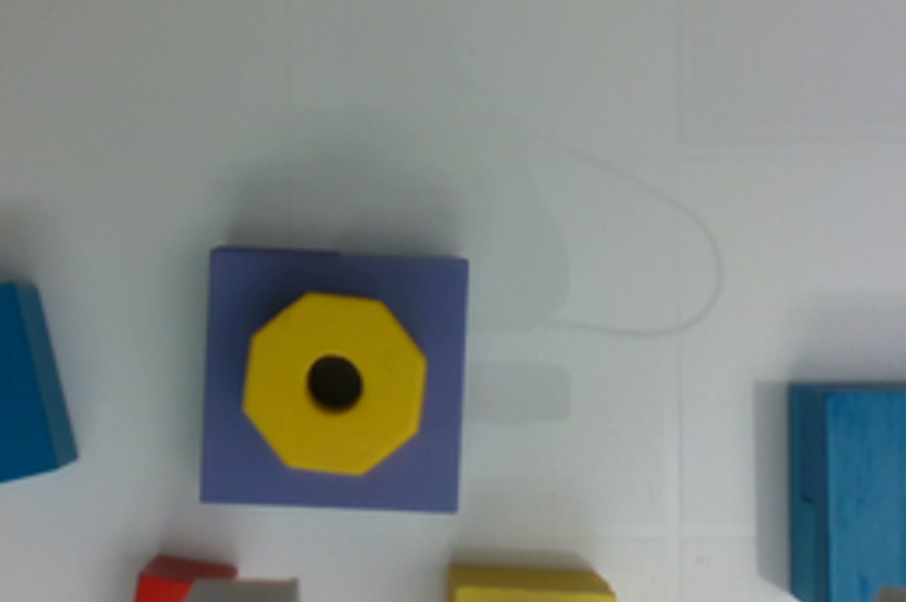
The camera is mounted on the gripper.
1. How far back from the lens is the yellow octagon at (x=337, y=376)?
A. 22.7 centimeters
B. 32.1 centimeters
B
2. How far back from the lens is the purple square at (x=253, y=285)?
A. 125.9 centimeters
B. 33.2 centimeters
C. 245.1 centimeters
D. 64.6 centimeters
B
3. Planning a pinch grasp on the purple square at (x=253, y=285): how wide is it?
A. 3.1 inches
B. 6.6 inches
A
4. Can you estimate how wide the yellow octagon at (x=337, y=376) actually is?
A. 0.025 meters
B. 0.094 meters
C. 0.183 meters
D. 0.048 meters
D
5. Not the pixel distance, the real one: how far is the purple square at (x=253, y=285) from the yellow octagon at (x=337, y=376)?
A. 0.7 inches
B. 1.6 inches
B
